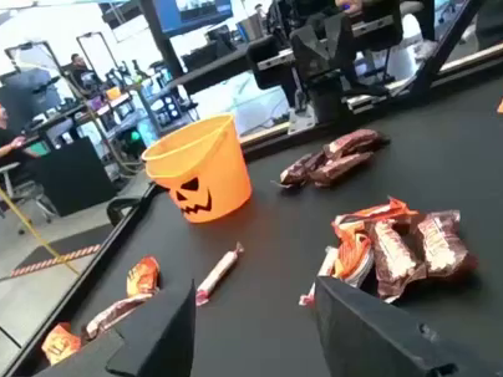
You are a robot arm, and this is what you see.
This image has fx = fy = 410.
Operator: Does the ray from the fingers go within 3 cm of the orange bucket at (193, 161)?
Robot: No
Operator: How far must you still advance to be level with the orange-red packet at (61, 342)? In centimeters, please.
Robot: Approx. 25.8 cm
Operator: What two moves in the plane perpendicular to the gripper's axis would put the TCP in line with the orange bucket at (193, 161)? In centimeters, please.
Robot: Left 5.1 cm, then down 4.4 cm
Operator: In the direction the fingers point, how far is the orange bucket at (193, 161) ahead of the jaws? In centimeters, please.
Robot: Approx. 43.4 cm
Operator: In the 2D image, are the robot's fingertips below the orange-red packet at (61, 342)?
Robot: No
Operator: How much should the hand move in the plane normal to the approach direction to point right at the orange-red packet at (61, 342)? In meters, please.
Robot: Left 0.181 m, then down 0.203 m
